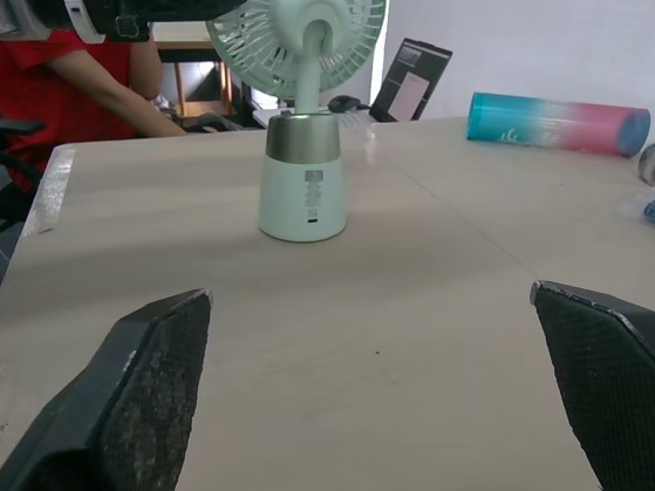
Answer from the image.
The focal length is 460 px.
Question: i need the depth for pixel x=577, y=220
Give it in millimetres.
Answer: roughly 444 millimetres

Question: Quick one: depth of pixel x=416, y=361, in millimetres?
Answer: roughly 274 millimetres

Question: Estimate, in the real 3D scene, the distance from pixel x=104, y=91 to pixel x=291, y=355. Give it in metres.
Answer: roughly 1.052 metres

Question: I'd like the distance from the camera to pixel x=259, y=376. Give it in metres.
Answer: roughly 0.261 metres

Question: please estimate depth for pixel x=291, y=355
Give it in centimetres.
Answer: roughly 27.7 centimetres

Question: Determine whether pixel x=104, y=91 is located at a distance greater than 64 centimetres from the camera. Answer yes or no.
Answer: yes

